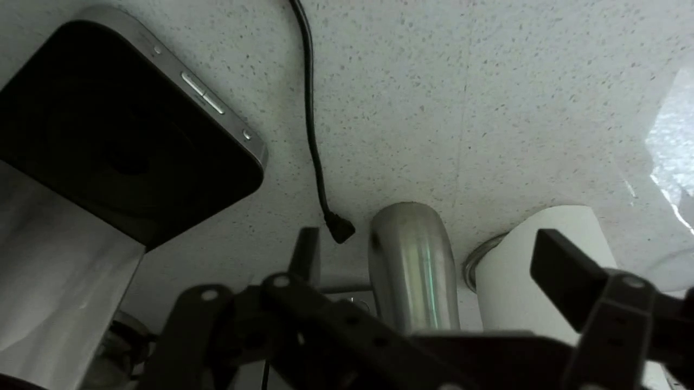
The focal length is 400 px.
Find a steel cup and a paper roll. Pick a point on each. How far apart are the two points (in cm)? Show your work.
Steel cup: at (412, 266), depth: about 36.4 cm
Paper roll: at (509, 286), depth: about 40.3 cm
Gap across the image: about 10.7 cm
Depth gap = 40.3 - 36.4 = 3.9 cm
Total distance = sqrt(gap across the image^2 + depth gap^2) = sqrt(10.7^2 + 3.9^2) = 11.4 cm
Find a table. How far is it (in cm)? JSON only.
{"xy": [434, 125], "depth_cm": 34.3}
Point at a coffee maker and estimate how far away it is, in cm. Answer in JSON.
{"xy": [128, 162], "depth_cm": 32.5}
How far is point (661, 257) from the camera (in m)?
0.47
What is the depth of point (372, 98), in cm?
32.3
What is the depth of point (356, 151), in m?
0.36
